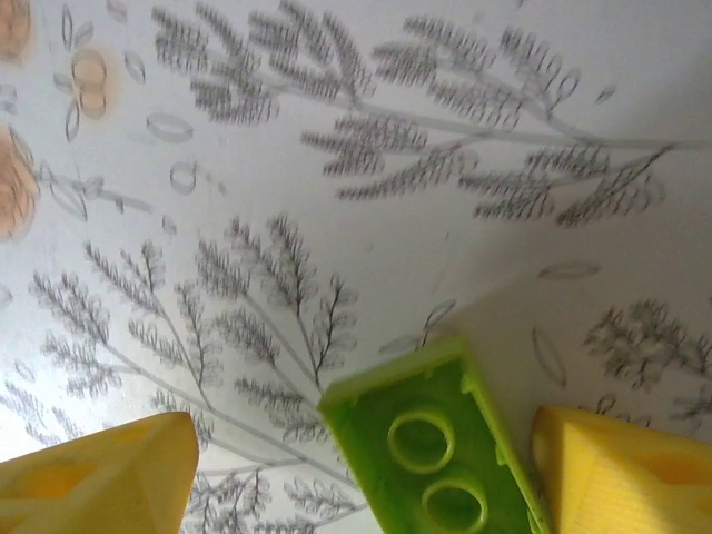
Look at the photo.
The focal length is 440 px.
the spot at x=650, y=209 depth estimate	8.0 centimeters
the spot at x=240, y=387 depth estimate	10.6 centimeters
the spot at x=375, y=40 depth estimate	8.4 centimeters
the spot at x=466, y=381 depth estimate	8.5 centimeters
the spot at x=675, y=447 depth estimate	7.0 centimeters
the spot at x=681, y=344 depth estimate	8.3 centimeters
